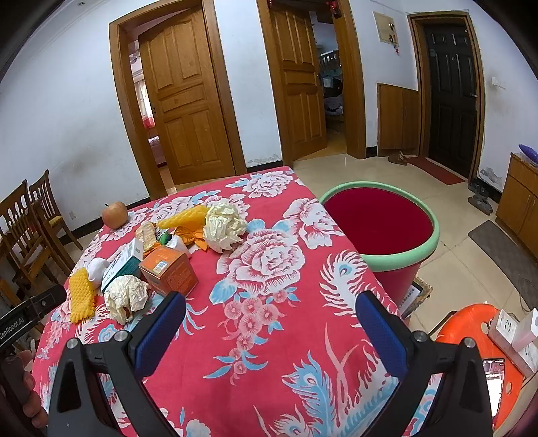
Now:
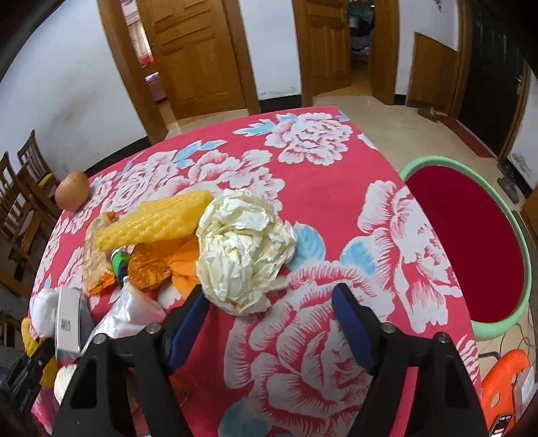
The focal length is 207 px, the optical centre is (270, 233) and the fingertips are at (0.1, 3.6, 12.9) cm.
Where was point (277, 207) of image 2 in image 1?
[245, 214]
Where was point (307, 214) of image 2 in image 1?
[259, 215]
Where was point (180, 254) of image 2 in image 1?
[199, 230]
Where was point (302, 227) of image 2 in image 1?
[256, 219]
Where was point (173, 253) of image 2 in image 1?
[196, 230]
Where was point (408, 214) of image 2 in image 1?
[312, 208]
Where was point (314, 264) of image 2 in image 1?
[259, 230]
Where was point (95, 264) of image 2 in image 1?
[147, 241]
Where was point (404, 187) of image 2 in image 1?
[314, 199]
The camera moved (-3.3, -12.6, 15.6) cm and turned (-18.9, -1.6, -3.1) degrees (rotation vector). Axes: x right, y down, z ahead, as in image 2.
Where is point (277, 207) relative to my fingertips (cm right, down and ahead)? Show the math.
In image 1: (245, 214)
Lens distortion: small
Corrected for the turn = (245, 214) rotated by (18.9, 1.6, 3.1) degrees = (252, 139)
Shift in y = 139 - 207 = -68 px
Pixels from centre = 139 - 233 = -94 px
Depth = (focal length × move down - pixels from centre × move ahead) / shift = (207 × (-12.6) - (-94) × 15.6) / (-68) = (-2608.2 - (-1466.4)) / (-68) = -1141.8 / (-68) = 16.8 cm
Right of the camera = (x - centre x) × depth / focal length = (277 - 270) × 16.8 / 207 = 0.6 cm
Down from the camera = (y - centre y) × depth / focal length = (207 - 233) × 16.8 / 207 = -2.1 cm
Offset = (right, down, depth) - fingertips = (0.6, -2.1, 16.8) - (0.1, 3.6, 12.9) = (0.5, -5.7, 3.9) cm
Would the fingertips close on that exact spot? no
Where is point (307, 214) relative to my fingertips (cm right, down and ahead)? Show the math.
In image 1: (259, 215)
Lens distortion: small
Corrected for the turn = (259, 215) rotated by (18.9, 1.6, 3.1) degrees = (267, 141)
Shift in y = 141 - 214 = -73 px
Pixels from centre = 141 - 233 = -92 px
Depth = (focal length × move down - pixels from centre × move ahead) / shift = (207 × (-12.6) - (-92) × 15.6) / (-73) = (-2608.2 - (-1435.2)) / (-73) = -1173 / (-73) = 16.1 cm
Right of the camera = (x - centre x) × depth / focal length = (307 - 270) × 16.1 / 207 = 2.9 cm
Down from the camera = (y - centre y) × depth / focal length = (214 - 233) × 16.1 / 207 = -1.5 cm
Offset = (right, down, depth) - fingertips = (2.9, -1.5, 16.1) - (0.1, 3.6, 12.9) = (2.8, -5.1, 3.2) cm
Would the fingertips close on that exact spot? no
